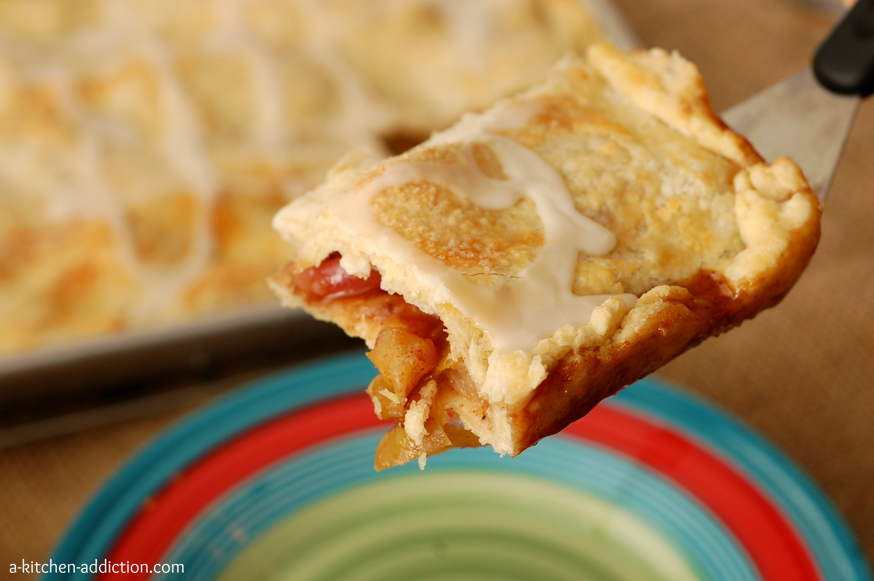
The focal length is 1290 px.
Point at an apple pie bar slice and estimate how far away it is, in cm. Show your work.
Pixel: (546, 250)
Endpoints: (284, 302), (795, 167)
Size in pixels = √((795 − 284)² + (302 − 167)²) = 529 px
Real size ≈ 9.5 cm
Distance from the camera = focal length × real size / size in pixels = 1290 × 9.5 / 529 = 23.2 cm
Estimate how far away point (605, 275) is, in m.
0.22
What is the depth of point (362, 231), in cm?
22.4
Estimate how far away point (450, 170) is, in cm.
23.4
